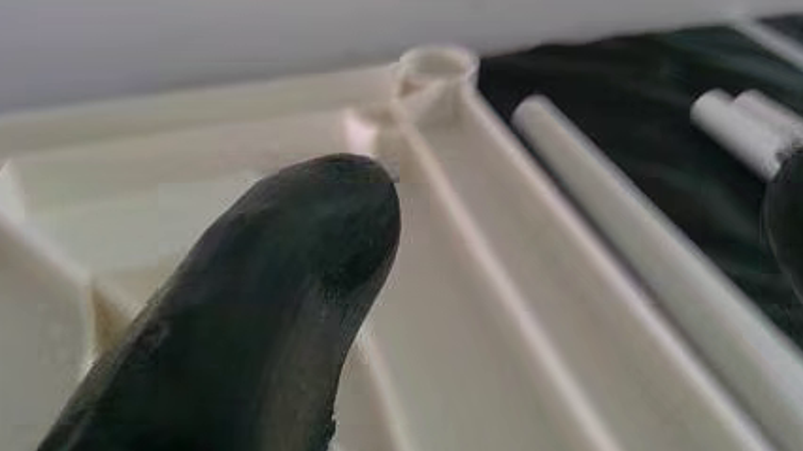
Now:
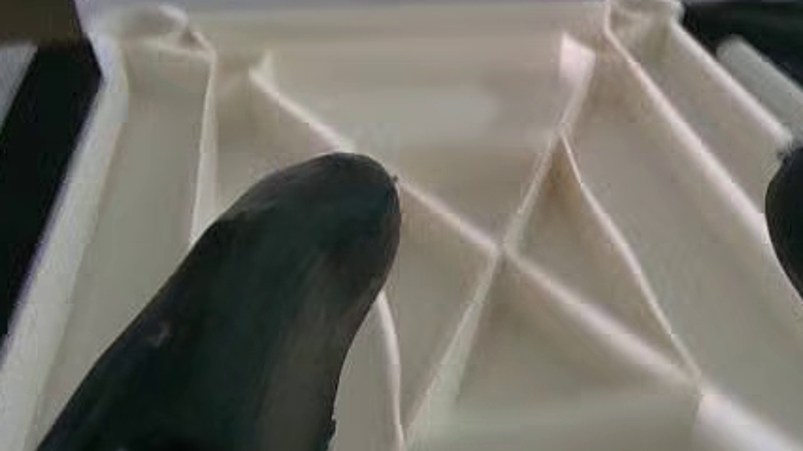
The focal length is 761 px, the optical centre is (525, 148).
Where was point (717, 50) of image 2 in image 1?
[513, 113]
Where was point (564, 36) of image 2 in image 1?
[347, 114]
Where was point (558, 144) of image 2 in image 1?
hidden
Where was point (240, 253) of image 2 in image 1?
on the gripper
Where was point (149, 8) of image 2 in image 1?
out of view
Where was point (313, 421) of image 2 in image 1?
on the gripper
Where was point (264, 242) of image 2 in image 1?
on the gripper
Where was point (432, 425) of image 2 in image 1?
out of view
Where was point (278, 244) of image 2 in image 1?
on the gripper
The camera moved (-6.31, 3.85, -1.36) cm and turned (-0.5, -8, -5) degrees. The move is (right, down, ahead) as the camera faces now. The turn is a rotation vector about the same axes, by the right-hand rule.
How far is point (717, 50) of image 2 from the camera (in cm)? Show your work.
In image 1: (513, 113)
Lens distortion: small
Corrected for the turn = (513, 113) rotated by (0.5, 8, 5) degrees = (623, 110)
Shift in x = 623 - 717 = -94 px
Pixels from centre = 623 - 525 = 98 px
Depth = (focal length × move right - pixels from centre × move ahead) / shift = (761 × (-6.31) - 98 × (-1.36)) / (-94) = (-4801.91 - (-133.28)) / (-94) = -4668.63 / (-94) = 49.7 cm
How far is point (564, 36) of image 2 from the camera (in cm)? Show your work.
In image 1: (347, 114)
Lens distortion: small
Corrected for the turn = (347, 114) rotated by (0.5, 8, 5) degrees = (460, 98)
Shift in x = 460 - 564 = -104 px
Pixels from centre = 460 - 525 = -65 px
Depth = (focal length × move right - pixels from centre × move ahead) / shift = (761 × (-6.31) - (-65) × (-1.36)) / (-104) = (-4801.91 - 88.4) / (-104) = -4890.31 / (-104) = 47.0 cm
